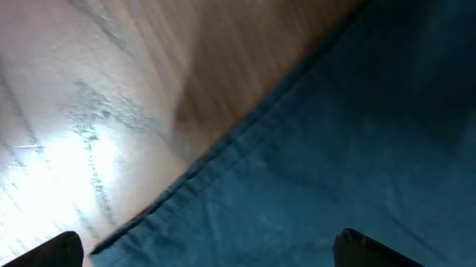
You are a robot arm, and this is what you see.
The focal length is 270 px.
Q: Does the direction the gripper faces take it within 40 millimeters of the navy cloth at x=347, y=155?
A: No.
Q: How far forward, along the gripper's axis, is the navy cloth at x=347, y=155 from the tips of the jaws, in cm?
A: About 7.2 centimeters.
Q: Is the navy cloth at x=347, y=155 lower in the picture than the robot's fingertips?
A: No.
